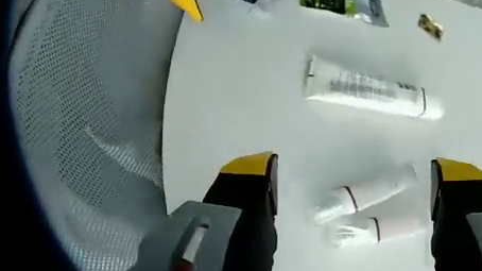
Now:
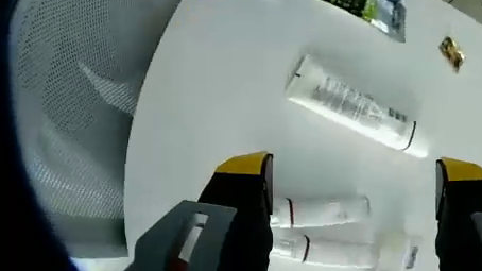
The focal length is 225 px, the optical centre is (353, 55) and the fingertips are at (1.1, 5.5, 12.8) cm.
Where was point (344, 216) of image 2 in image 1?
[395, 186]
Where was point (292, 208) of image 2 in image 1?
[351, 193]
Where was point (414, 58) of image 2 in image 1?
[401, 38]
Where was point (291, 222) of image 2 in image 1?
[355, 206]
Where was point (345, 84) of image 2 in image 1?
[355, 72]
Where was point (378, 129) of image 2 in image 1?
[395, 103]
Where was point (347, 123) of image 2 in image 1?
[367, 105]
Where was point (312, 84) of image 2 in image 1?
[327, 79]
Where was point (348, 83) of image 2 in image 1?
[357, 70]
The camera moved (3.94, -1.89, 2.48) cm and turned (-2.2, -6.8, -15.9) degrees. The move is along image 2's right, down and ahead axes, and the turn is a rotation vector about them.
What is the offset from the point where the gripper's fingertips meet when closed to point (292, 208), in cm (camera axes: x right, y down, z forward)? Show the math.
In image 1: (351, 193)
Lens distortion: too large to triangulate
Depth by eye ≈ 15.8 cm
Right of the camera ≈ -5.3 cm
Down from the camera ≈ 13.4 cm
Offset = (right, down, depth) − fingertips = (-5.3, 13.4, 15.8) − (1.1, 5.5, 12.8) = (-6.4, 7.9, 3.0) cm
Is that point where the fingertips would close? no
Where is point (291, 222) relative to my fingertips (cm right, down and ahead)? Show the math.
In image 1: (355, 206)
Lens distortion: too large to triangulate
Depth by eye ≈ 15.0 cm
Right of the camera ≈ -5.4 cm
Down from the camera ≈ 14.5 cm
Offset = (right, down, depth) − fingertips = (-5.4, 14.5, 15.0) − (1.1, 5.5, 12.8) = (-6.5, 9.0, 2.2) cm
Is that point where the fingertips would close? no
